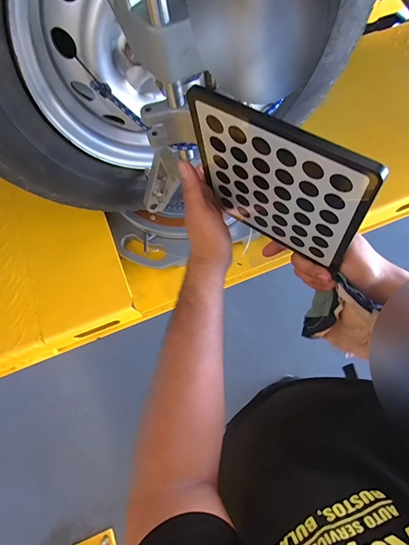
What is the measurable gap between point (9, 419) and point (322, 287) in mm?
1791

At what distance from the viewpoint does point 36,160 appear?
0.489 meters

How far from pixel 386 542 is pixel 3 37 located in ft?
1.772

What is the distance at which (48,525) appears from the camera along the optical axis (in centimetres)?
153.8

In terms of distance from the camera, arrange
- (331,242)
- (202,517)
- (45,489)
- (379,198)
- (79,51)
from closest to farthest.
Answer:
(202,517)
(331,242)
(79,51)
(379,198)
(45,489)

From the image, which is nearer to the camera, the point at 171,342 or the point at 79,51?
the point at 171,342

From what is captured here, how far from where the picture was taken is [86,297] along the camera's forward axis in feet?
2.123

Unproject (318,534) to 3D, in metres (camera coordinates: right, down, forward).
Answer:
(0.066, 0.153, 0.190)

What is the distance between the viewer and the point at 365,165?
237mm

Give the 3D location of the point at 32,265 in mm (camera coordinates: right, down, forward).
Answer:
(-341, -13, 681)

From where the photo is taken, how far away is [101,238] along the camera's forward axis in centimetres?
69.0

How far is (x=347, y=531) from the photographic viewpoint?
185 mm

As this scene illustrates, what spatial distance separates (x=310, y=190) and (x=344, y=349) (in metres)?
0.289

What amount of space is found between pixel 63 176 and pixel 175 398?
0.387 meters

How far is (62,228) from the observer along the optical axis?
71.1 centimetres

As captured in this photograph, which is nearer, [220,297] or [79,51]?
[220,297]

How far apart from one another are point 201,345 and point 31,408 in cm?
168.3

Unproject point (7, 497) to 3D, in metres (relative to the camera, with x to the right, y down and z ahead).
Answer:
(-0.892, 1.022, 1.519)

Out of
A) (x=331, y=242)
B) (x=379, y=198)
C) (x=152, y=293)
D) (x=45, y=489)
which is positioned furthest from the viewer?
(x=45, y=489)

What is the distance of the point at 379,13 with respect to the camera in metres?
0.915

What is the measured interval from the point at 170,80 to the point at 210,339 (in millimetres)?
272

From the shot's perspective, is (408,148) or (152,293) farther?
(408,148)

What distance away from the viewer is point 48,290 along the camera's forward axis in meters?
0.655
